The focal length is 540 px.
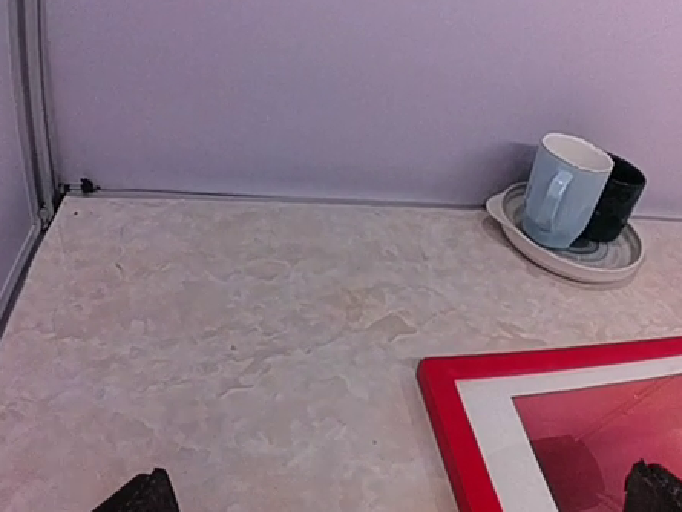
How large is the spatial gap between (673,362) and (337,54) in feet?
1.504

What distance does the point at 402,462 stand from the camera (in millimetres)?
352

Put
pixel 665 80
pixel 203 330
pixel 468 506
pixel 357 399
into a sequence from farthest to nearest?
pixel 665 80 > pixel 203 330 > pixel 357 399 > pixel 468 506

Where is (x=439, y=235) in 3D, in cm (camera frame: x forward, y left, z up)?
(58.2, -10.6, 2.2)

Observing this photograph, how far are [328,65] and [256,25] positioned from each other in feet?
0.284

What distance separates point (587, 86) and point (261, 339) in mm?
479

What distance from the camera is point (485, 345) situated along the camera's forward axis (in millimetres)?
455

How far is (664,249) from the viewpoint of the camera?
635 mm

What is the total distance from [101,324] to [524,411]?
13.48 inches

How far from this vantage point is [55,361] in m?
0.374

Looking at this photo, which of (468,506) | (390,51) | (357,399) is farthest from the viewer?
(390,51)

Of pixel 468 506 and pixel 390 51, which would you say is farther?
pixel 390 51

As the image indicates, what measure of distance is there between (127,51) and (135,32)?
0.022 metres

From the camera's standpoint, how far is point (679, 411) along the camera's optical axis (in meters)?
0.396

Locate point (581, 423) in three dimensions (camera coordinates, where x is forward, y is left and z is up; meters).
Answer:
(0.381, -0.186, -0.133)

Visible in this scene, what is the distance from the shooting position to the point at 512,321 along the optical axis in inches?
19.08

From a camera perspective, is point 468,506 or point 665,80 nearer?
point 468,506

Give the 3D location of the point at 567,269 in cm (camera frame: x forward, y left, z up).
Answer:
(53.4, -23.7, -1.5)

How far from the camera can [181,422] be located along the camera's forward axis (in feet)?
1.160

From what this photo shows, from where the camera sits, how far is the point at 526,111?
60.0 cm

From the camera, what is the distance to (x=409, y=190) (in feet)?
2.121

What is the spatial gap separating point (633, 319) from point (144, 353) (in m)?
0.470
